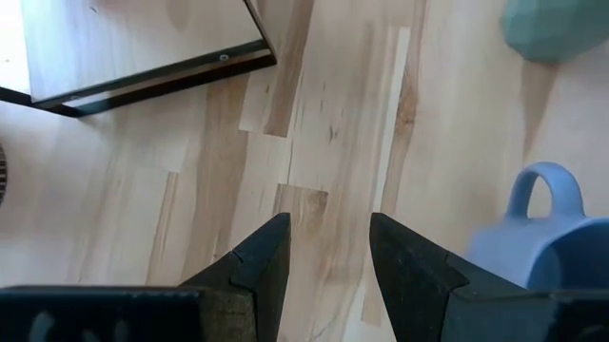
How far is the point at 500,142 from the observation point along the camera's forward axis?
0.816 ft

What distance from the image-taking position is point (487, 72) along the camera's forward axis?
25.5 cm

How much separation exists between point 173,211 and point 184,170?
3.7 cm

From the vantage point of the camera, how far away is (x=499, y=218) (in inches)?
9.59

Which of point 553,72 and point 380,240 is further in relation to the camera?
point 553,72

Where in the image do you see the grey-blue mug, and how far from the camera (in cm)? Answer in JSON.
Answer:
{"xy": [542, 248], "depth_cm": 15.0}

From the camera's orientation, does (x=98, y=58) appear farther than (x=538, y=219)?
Yes

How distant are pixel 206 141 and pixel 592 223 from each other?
267mm

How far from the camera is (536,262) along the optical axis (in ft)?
0.488

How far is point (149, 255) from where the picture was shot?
271 millimetres

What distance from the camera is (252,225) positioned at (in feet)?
0.865

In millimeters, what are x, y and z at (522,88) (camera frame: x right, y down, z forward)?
(177, -70, 250)

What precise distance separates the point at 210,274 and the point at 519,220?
213 mm

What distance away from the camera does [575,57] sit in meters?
0.248

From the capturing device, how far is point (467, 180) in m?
0.249

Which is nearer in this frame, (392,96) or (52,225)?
(392,96)

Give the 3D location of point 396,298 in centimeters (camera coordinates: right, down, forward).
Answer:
(2.4, 3.4, 8.3)

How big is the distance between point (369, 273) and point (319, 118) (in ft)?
0.446
